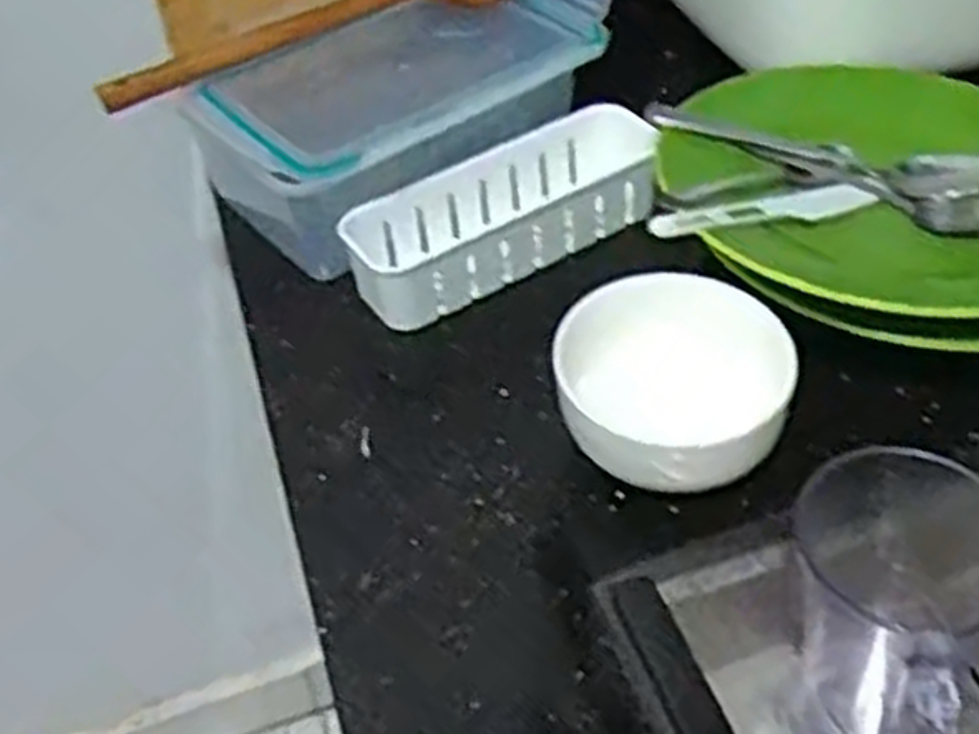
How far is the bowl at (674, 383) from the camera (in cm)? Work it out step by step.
Endpoints: (552, 374), (799, 374)
Real size: about 12.6 cm
Size in the image = 799 - 552 = 247 px
Focal length: about 1150 px
Distance from the camera = focal length * real size / size in the image = 1150 * 12.6 / 247 = 58.7 cm
